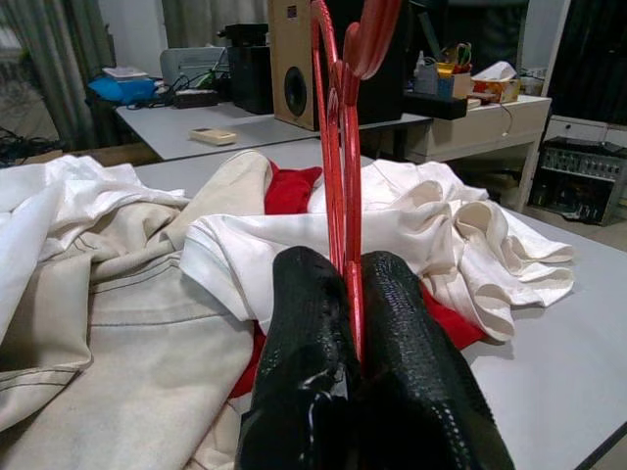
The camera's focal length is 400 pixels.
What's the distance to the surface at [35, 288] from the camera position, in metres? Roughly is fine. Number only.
0.23
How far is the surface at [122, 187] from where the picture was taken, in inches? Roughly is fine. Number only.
15
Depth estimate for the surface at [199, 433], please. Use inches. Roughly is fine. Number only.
8
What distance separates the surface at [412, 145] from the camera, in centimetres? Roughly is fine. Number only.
107
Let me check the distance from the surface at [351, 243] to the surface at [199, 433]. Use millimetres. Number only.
159
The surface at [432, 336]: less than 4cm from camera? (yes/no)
No.
